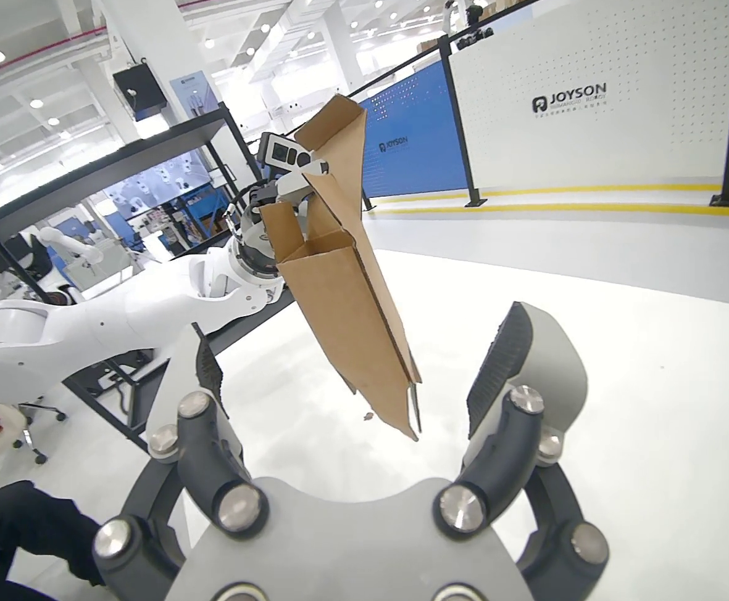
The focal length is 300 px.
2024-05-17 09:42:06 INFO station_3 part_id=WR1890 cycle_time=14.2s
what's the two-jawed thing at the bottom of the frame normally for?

Gripping and holding objects

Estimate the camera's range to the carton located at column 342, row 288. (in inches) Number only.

7.1

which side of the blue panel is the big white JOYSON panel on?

The white JOYSON panel is to the right of the blue one.

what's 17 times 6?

17 times 6 is 102.

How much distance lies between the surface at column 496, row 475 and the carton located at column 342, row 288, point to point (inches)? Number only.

5.1

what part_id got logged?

The logged part_id is WR1890.

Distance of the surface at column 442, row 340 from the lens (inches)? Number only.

17.2

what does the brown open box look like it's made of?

Cardboard

